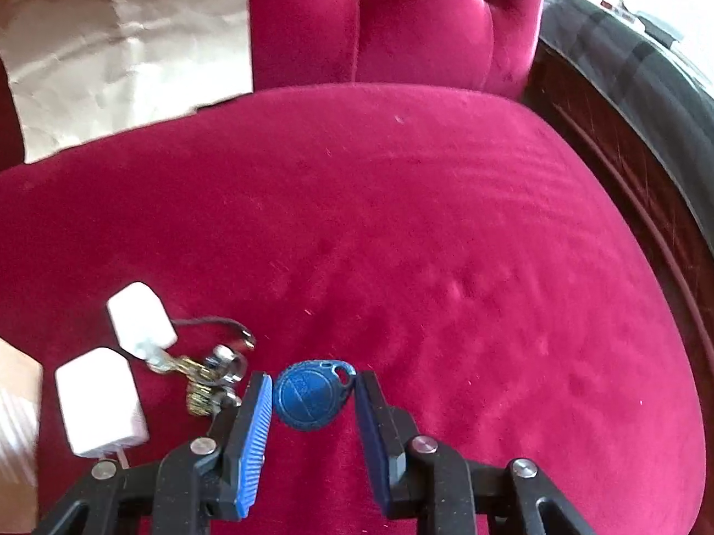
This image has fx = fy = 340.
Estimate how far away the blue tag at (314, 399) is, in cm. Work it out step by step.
Actual size: about 2.7 cm
Edges: (314, 360), (314, 429)
Size in pixels = 429 - 360 = 69 px
Depth = focal length * actual size / size in pixels = 340 * 2.7 / 69 = 13.3 cm
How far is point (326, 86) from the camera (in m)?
0.323
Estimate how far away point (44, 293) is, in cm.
19.7
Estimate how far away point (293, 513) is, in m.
0.141
